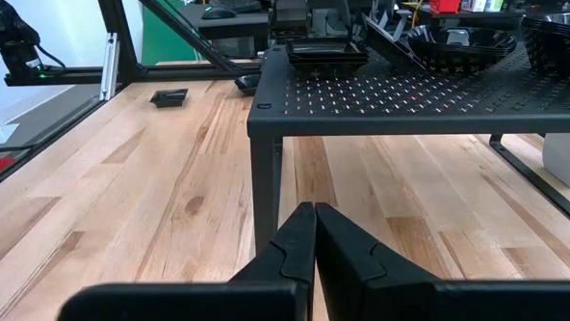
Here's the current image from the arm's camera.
When the spot at (560, 225) and the spot at (78, 54) are compared by camera distance, the farther is the spot at (78, 54).
When the spot at (402, 105) and the spot at (333, 173) are compared by camera distance, the farther is the spot at (333, 173).
When the spot at (321, 92) and the spot at (348, 233) are compared by camera distance, the farther is the spot at (321, 92).
The spot at (495, 93) is at a depth of 21.8 cm.
